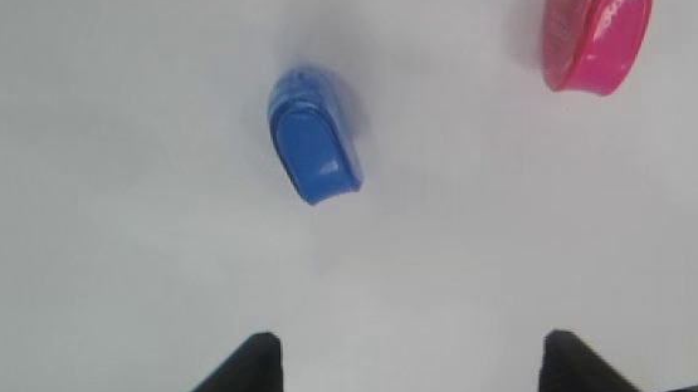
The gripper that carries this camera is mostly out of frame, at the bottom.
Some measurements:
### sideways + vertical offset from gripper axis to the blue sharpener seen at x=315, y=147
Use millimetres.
Left: 27 millimetres, up: 28 millimetres

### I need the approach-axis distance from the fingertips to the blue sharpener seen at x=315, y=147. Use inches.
2.7 inches

